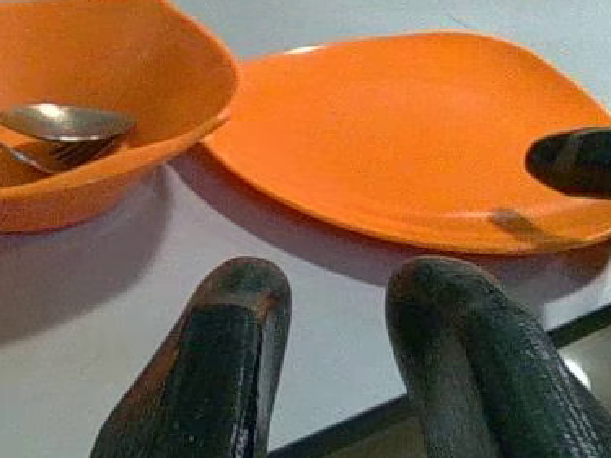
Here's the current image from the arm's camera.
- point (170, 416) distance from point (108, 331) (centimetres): 20
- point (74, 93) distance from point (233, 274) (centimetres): 29
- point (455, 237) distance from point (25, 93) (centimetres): 23
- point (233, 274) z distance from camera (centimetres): 9
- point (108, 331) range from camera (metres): 0.25
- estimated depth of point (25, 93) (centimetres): 34
